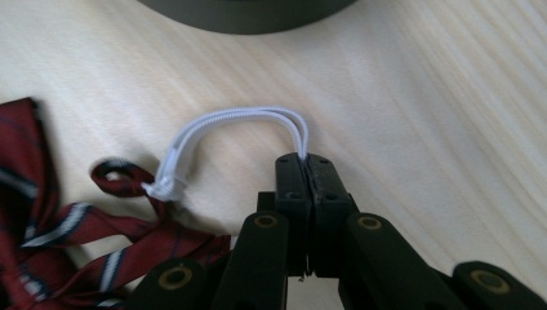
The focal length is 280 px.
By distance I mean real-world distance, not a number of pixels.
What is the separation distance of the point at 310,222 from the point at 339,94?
0.06m

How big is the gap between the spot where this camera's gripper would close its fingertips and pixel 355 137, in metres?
0.03

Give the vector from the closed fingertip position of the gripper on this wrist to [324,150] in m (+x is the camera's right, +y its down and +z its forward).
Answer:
(0.012, -0.008, 0.001)

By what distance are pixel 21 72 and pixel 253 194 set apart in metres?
0.10

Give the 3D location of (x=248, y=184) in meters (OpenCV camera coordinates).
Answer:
(-0.010, 0.012, 0.113)

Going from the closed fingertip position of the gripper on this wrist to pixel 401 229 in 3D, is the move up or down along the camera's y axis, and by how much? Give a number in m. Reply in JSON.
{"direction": "down", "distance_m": 0.024}

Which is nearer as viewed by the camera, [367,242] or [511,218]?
[367,242]

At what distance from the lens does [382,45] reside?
11.2 centimetres

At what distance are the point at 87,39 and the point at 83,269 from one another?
86mm

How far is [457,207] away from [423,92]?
0.164ft

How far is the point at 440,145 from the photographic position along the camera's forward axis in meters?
0.12

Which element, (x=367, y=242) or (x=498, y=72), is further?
(x=498, y=72)

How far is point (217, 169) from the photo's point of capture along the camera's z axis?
0.11 metres

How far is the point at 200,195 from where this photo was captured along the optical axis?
11.3 cm

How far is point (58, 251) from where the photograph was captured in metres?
0.11

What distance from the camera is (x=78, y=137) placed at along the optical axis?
11.0 centimetres

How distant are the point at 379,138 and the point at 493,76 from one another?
54mm

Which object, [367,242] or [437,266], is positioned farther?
[437,266]

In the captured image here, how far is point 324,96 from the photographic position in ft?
0.37

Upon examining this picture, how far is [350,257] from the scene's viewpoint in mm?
67

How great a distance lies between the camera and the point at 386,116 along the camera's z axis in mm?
114

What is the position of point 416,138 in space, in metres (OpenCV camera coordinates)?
(0.059, -0.007, 0.115)

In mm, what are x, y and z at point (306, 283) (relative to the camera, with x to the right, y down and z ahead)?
(14, 54, 117)

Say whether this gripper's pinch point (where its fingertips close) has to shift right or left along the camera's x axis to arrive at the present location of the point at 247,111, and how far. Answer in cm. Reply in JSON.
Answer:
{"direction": "left", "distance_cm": 1.9}

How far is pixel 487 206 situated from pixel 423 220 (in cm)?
2.8
